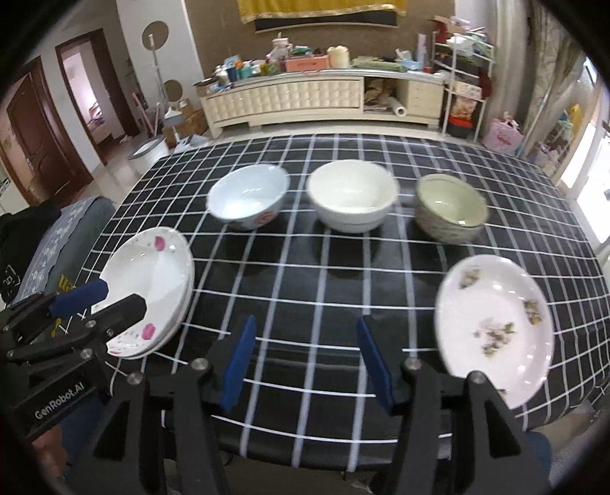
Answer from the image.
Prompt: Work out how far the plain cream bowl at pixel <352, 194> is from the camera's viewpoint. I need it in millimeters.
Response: 314

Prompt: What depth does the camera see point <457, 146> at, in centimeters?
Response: 42.1

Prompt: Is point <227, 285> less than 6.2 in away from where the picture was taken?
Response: no

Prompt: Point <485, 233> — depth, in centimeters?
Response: 27.5

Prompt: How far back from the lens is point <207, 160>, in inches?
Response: 18.4

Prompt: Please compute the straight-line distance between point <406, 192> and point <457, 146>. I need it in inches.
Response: 10.6

